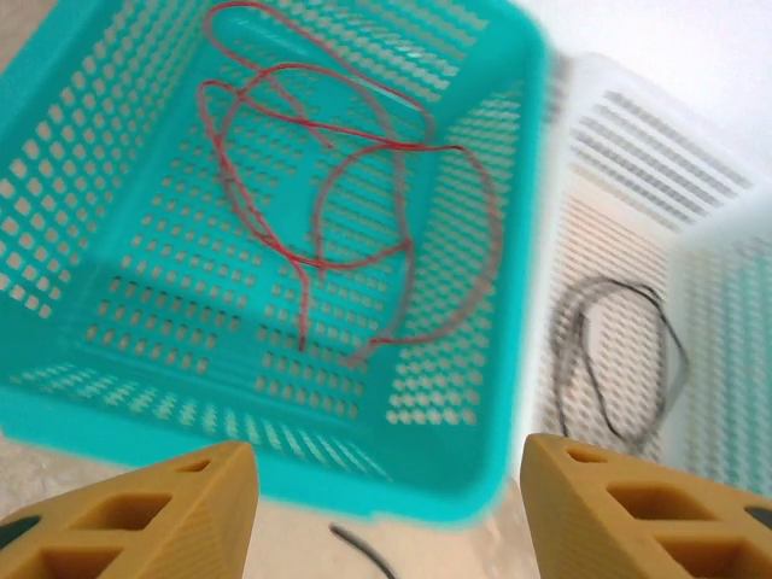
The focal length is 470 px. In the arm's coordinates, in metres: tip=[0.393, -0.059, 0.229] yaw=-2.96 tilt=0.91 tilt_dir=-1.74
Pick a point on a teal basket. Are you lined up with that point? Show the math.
Teal basket: pixel (326, 481)
Spot straight below the gripper: (275, 464)
Offset right in the picture ≈ 0.021 m
Offset up in the picture ≈ -0.006 m
Picture right, in the arm's axes = (cos(yaw), sin(yaw)) = (cos(-2.96), sin(-2.96)) = (-0.984, -0.181)
Picture up, in the arm's axes = (-sin(yaw), cos(yaw)) = (0.181, -0.984)
Move = offset right × picture right + offset up × picture up = 0.021 × (-0.984, -0.181) + (-0.006) × (0.181, -0.984) = (-0.022, 0.002) m
Target = tip + move = (0.393, -0.059) + (-0.022, 0.002) = (0.371, -0.057) m
Length of the move = √((-0.022)² + 0.002²) = 0.022 m
Lined up (within 0.02 m)? 0.022 ≥ 0.02, so no
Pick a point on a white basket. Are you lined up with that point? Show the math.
White basket: pixel (627, 157)
Spot straight below the gripper: (275, 464)
Offset right in the picture ≈ 0.304 m
Offset up in the picture ≈ 0.264 m
Picture right, in the arm's axes = (cos(yaw), sin(yaw)) = (cos(-2.96), sin(-2.96)) = (-0.984, -0.181)
Picture up, in the arm's axes = (-sin(yaw), cos(yaw)) = (0.181, -0.984)
Move = offset right × picture right + offset up × picture up = 0.304 × (-0.984, -0.181) + 0.264 × (0.181, -0.984) = (-0.251, -0.315) m
Target = tip + move = (0.393, -0.059) + (-0.251, -0.315) = (0.142, -0.374) m
Length of the move = √((-0.251)² + (-0.315)²) = 0.403 m
Lined up (within 0.02 m)? 0.403 ≥ 0.02, so no
